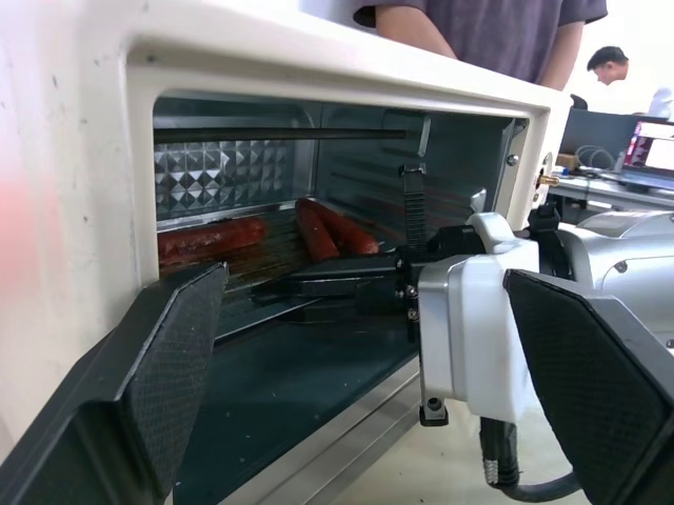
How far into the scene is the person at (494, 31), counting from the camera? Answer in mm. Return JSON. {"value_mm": 838}
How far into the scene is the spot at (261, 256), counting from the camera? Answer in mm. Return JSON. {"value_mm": 373}
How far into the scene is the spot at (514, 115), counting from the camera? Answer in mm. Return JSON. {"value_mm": 240}
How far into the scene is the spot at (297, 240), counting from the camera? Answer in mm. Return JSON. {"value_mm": 408}
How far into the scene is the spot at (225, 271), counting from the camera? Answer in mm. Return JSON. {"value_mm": 104}
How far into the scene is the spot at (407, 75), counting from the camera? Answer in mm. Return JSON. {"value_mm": 140}
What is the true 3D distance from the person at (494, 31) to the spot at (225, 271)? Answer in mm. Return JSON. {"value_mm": 934}
